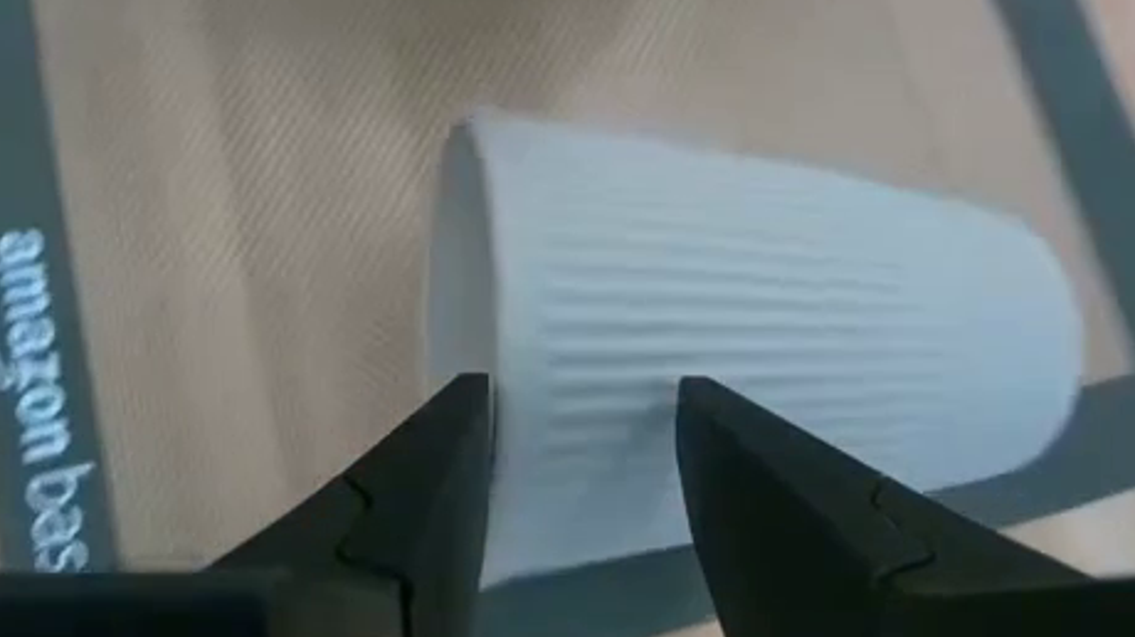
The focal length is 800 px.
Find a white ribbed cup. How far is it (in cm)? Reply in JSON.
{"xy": [647, 262], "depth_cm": 11.9}
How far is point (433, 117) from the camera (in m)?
0.19
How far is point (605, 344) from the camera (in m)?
0.11
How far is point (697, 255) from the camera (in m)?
0.12
